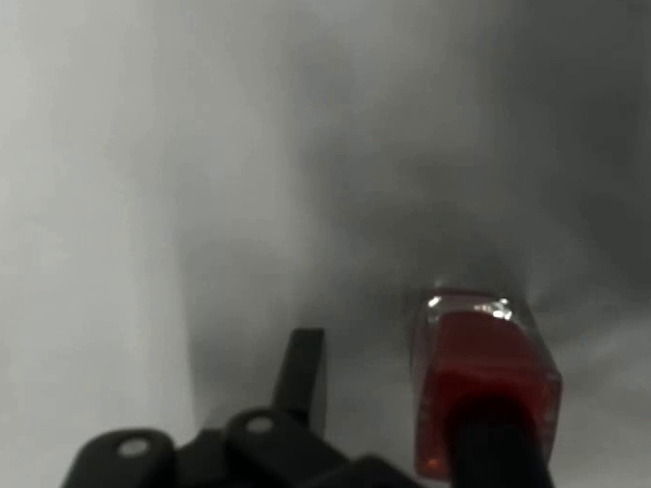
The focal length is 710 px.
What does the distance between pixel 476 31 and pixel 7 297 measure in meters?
0.13

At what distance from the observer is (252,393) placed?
182 millimetres

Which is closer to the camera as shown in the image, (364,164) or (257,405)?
(364,164)

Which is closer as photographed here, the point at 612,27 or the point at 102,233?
the point at 612,27

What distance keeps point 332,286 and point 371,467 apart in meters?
0.08

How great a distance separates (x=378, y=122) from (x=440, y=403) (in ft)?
0.21

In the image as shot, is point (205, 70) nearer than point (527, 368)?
No

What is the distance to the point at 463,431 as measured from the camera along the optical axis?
13.1 cm

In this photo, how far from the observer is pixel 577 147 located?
0.511ft

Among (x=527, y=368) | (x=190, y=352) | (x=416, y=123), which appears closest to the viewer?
(x=527, y=368)

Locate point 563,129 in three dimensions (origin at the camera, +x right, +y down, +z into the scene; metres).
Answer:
(0.053, -0.026, 0.155)

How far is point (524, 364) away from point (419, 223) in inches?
1.71

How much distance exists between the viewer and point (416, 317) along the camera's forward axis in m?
0.17

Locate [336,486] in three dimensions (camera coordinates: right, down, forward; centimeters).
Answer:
(0.1, 3.2, 9.2)

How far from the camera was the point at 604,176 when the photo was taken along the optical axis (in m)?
0.16

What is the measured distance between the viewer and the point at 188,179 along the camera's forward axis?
168 millimetres

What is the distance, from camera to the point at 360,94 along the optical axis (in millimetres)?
158

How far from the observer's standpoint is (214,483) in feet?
0.37

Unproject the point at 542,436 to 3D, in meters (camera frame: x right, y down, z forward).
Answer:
(0.043, 0.039, 0.138)

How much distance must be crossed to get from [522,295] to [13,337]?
12.7cm

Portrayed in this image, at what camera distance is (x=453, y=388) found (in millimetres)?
137

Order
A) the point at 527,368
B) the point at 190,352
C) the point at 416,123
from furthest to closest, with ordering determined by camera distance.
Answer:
the point at 190,352 → the point at 416,123 → the point at 527,368
